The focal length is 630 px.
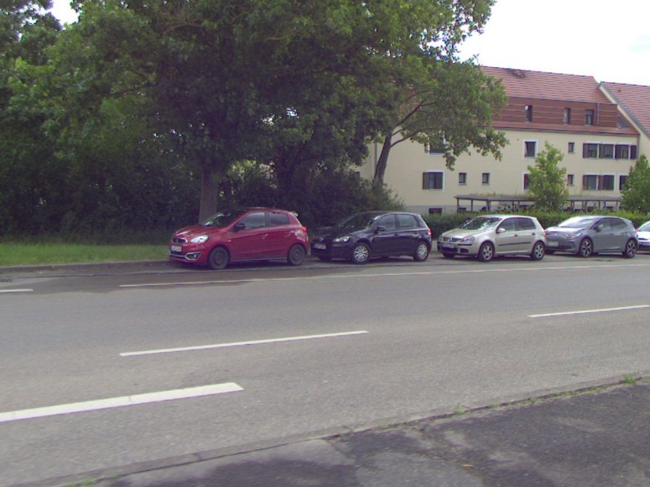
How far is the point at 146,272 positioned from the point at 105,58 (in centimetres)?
628

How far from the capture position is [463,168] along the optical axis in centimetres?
5258

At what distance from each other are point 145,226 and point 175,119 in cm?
786

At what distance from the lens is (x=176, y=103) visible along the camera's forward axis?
56.1 ft

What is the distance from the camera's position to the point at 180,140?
56.8 ft

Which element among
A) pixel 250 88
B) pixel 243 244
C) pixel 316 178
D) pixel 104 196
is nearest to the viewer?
pixel 243 244

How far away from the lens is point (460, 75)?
32645 millimetres

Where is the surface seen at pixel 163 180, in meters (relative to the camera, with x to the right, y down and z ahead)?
(-6.65, -2.51, 25.39)

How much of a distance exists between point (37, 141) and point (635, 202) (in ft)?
145

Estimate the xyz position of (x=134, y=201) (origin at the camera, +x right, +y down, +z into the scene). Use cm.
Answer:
(-738, -156, 2379)

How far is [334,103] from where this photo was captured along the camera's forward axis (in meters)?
20.5

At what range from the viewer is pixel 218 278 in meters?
12.3

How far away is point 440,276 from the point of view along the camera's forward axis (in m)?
13.8

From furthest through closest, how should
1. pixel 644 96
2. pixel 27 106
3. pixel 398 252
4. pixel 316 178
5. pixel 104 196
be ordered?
pixel 644 96
pixel 316 178
pixel 104 196
pixel 398 252
pixel 27 106

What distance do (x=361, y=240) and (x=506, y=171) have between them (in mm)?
39837

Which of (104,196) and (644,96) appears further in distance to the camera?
(644,96)

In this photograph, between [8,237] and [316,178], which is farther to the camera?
[316,178]

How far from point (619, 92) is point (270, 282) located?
60563 millimetres

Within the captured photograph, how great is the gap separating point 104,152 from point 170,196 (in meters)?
2.96

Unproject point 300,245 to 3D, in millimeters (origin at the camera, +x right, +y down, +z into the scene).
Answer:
(-658, 38, 16838)

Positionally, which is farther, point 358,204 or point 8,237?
point 358,204

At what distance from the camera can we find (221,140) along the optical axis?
18054 millimetres

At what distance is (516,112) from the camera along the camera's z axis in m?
55.1
